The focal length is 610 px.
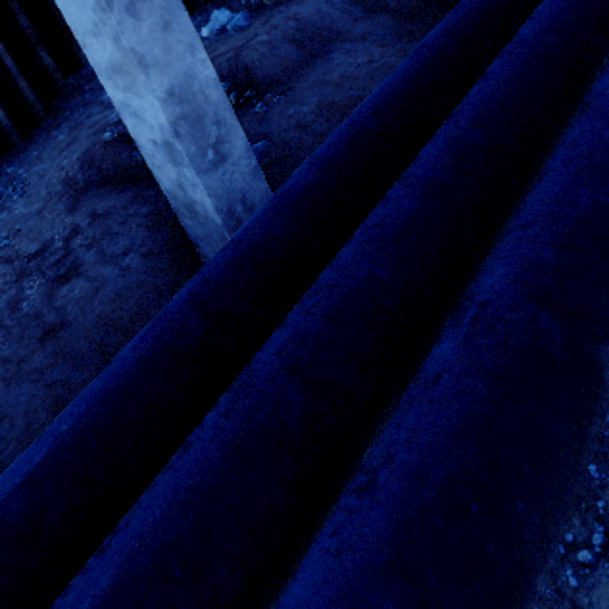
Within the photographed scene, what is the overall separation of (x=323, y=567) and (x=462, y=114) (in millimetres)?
2876

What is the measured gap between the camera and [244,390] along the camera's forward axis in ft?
9.40

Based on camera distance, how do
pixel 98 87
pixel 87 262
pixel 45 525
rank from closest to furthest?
pixel 45 525 < pixel 87 262 < pixel 98 87

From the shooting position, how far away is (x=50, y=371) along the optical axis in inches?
203

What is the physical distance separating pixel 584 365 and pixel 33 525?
7.88 ft

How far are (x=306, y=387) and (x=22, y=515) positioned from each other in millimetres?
1403

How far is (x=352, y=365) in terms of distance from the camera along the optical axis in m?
2.91

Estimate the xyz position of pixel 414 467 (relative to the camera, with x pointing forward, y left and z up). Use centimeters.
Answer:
(233, -35, -53)

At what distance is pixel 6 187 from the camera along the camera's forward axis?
694 centimetres

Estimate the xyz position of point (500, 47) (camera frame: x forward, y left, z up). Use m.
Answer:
(5.19, -1.66, 2.23)

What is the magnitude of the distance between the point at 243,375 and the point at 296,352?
11.3 inches

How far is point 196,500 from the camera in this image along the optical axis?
2549 mm

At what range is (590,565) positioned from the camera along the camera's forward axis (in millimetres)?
3773

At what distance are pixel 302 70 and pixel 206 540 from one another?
5.98 metres

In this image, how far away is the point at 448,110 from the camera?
4.71m

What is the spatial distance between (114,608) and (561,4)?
4833 mm

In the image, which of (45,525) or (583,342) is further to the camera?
(45,525)

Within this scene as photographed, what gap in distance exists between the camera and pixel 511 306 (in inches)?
106

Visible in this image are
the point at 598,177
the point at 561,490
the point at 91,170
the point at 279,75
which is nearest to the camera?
the point at 561,490

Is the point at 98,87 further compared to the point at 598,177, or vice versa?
the point at 98,87

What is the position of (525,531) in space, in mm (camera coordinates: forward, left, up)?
(2267, -686, -693)

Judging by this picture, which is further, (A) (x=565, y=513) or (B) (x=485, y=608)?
(A) (x=565, y=513)

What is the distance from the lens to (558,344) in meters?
2.57
